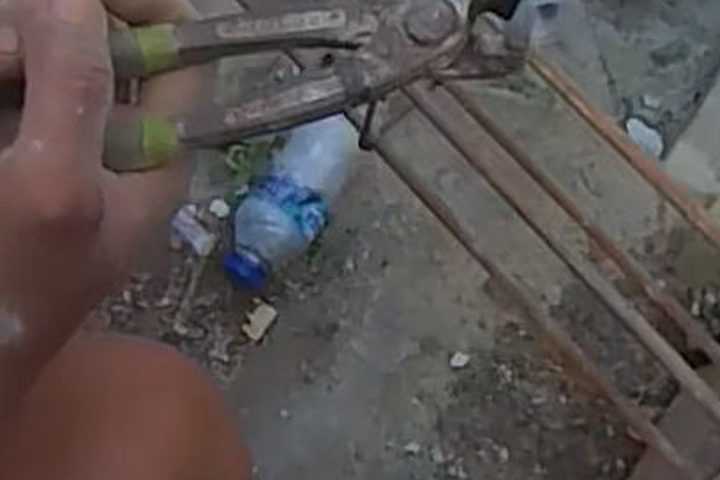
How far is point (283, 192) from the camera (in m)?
0.71
